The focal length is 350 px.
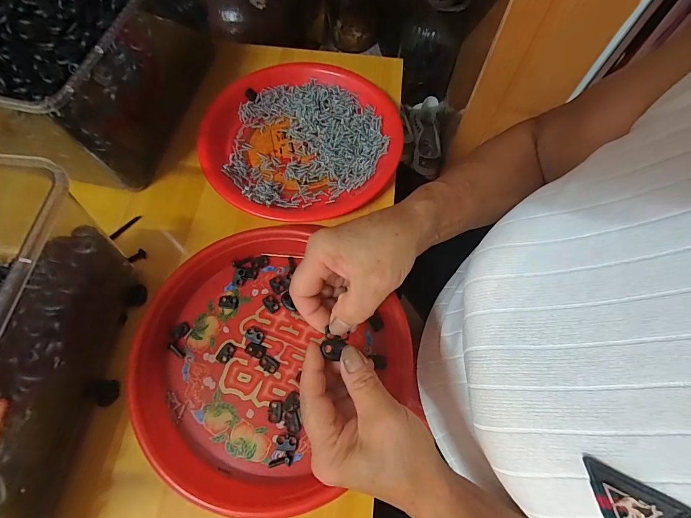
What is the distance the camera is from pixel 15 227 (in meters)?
0.360

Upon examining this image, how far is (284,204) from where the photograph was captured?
1.257ft

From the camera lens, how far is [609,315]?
0.170 m

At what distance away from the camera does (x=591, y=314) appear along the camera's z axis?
0.584ft

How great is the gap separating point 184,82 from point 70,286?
0.335 metres

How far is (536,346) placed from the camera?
197 millimetres

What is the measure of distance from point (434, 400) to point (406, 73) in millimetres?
928

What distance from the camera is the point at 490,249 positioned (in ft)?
0.797

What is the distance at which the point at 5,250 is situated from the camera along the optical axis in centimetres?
35.5

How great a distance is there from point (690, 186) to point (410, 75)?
38.28 inches

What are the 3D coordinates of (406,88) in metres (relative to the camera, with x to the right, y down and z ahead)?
(0.180, -0.504, 1.019)

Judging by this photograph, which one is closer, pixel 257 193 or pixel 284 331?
pixel 284 331

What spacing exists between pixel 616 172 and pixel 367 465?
0.218 m

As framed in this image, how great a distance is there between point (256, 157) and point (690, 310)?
0.391 metres

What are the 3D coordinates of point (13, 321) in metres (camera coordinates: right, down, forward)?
(-0.295, 0.055, 0.307)

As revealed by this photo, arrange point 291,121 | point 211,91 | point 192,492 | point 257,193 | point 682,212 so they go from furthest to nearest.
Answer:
point 211,91 > point 291,121 > point 257,193 > point 192,492 > point 682,212

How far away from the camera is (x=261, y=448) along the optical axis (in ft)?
0.962

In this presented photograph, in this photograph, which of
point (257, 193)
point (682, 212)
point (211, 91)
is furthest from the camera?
point (211, 91)

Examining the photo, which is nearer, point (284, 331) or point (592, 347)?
point (592, 347)

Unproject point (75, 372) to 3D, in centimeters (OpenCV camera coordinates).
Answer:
(-21.6, 9.1, 27.7)

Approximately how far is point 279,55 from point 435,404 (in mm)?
506

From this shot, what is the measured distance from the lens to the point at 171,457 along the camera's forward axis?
0.910 ft

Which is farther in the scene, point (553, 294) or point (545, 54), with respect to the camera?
point (545, 54)
